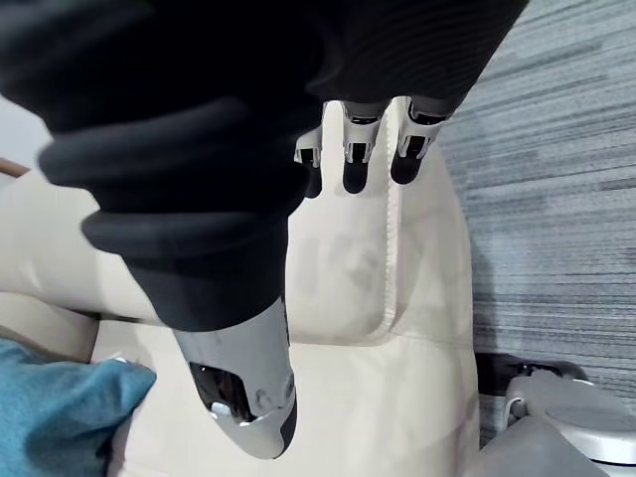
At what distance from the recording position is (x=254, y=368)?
0.081m

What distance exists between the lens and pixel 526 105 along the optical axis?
0.610 metres

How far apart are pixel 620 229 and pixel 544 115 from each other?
25.6 centimetres

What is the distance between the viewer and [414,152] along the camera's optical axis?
0.475ft

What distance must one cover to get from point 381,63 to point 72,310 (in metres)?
0.724

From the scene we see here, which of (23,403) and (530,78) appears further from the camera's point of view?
(530,78)

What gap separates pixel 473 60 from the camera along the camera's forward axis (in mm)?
69

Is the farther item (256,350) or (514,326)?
(514,326)

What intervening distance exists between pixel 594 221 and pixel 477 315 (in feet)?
0.824

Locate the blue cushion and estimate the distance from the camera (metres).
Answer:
[55, 417], 0.397 metres

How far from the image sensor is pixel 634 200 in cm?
48.8

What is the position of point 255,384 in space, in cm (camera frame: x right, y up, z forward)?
(-1.5, -3.8, 8.4)

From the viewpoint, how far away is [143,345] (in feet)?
1.698

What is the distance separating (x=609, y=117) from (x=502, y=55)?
256 mm

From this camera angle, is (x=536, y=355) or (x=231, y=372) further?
(x=536, y=355)

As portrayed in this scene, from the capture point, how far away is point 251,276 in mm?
64

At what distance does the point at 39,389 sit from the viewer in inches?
15.98

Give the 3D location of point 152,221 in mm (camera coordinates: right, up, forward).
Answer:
(-28, 5, 53)
